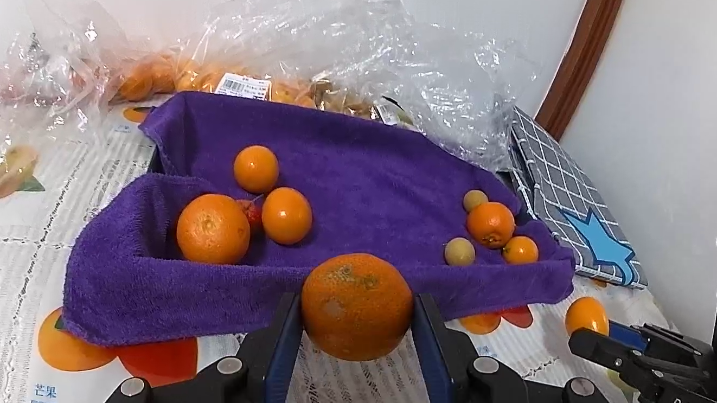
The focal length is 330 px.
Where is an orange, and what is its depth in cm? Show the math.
Location: (357, 301)
Edges: (301, 307), (412, 307)
Span in the image = 412 - 301 = 111 px
Real span ≈ 3.9 cm
Distance from the camera = focal length * real span / span in the image = 330 * 3.9 / 111 = 11.6 cm
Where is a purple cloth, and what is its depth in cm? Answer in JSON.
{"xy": [384, 191], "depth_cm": 30.3}
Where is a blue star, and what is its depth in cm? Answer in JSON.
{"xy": [607, 250], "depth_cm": 36.3}
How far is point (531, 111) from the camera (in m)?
0.669
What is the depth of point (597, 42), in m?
0.523
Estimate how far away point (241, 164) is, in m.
0.220
